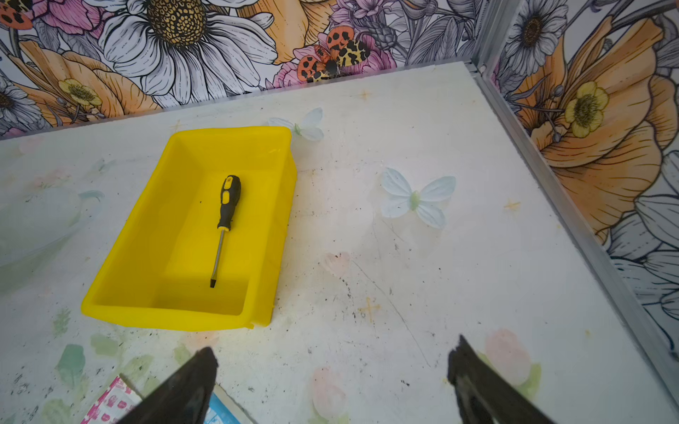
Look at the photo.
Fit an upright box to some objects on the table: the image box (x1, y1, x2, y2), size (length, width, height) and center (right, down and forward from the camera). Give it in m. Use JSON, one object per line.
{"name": "yellow plastic bin", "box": [82, 127, 297, 331], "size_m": [0.237, 0.173, 0.074], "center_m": [-0.150, 0.013, 0.294]}

